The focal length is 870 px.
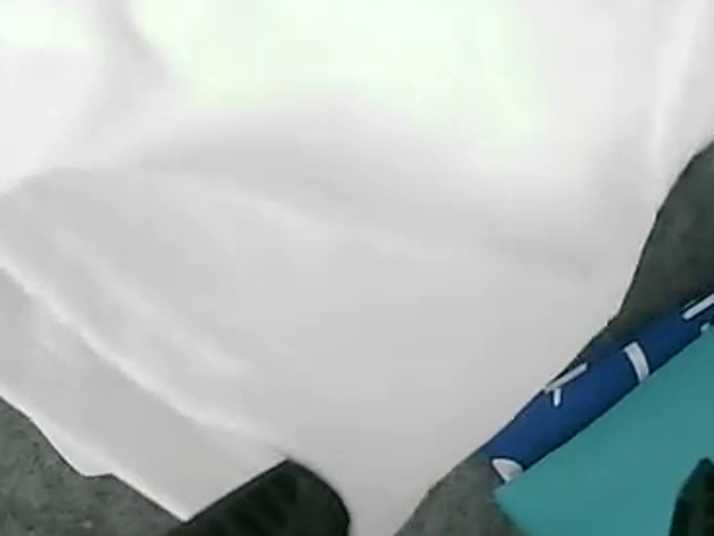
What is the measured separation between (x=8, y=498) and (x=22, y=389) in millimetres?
39

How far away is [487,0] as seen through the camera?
21.7 cm

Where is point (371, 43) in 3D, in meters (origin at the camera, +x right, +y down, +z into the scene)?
(0.004, -0.054, 0.216)

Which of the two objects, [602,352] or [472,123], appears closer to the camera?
[472,123]

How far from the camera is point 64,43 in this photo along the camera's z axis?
8.41 inches

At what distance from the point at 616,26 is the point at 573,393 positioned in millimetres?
100

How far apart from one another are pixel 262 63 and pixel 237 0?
0.015 m

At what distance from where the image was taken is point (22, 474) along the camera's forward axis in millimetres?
255

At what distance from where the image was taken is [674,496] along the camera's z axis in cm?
23.6

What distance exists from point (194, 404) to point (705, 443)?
0.140 m

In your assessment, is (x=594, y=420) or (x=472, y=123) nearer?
(x=472, y=123)

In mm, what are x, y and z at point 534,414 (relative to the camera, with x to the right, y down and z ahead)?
(52, 43, 250)

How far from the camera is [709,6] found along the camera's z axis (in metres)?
0.218

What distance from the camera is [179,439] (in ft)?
0.773

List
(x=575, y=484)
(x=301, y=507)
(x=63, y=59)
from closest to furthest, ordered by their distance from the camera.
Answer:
(x=301, y=507), (x=63, y=59), (x=575, y=484)

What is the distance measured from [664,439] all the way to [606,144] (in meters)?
0.083

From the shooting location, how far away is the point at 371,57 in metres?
0.216

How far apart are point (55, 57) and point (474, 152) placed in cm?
10.1

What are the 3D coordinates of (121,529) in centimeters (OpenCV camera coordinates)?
(-7.0, 7.8, 26.1)

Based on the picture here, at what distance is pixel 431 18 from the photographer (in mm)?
215

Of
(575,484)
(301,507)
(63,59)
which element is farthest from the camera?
(575,484)

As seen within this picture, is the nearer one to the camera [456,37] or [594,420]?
[456,37]

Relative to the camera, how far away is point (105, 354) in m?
0.234
